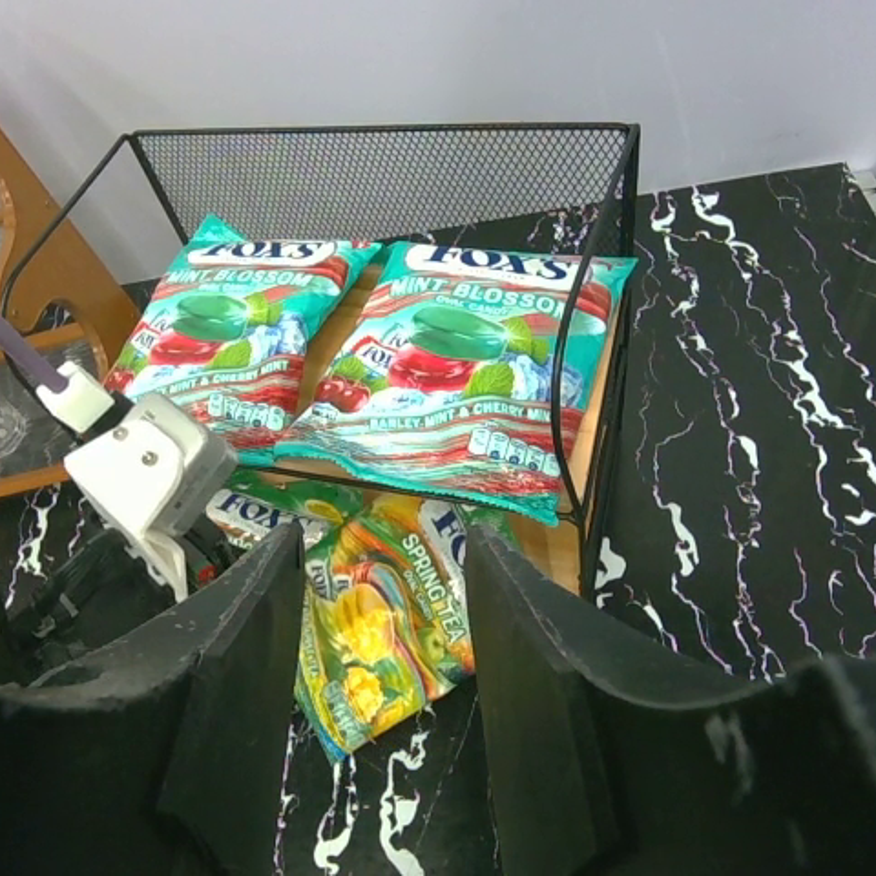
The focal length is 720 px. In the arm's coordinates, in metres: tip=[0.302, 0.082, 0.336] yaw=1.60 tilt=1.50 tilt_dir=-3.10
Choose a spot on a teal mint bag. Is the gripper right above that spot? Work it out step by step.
Teal mint bag: at (433, 400)
Where the gripper would land: (522, 805)
Offset right in the image ≈ -0.006 m
Offset up in the image ≈ 0.134 m
Image right, in the arm's axes = (cos(yaw), sin(yaw)) = (cos(1.60), sin(1.60)) = (-0.029, 1.000)
Image up, in the arm's axes = (-sin(yaw), cos(yaw)) = (-1.000, -0.029)
Move = offset right × image right + offset up × image up = -0.006 × (-0.029, 1.000) + 0.134 × (-1.000, -0.029) = (-0.134, -0.010) m
New position = tip + move = (0.302, 0.082) + (-0.134, -0.010) = (0.168, 0.072) m
Length of the move = √((-0.134)² + (-0.010)²) = 0.134 m
Lined up (within 0.02 m)? 0.134 ≥ 0.02, so no
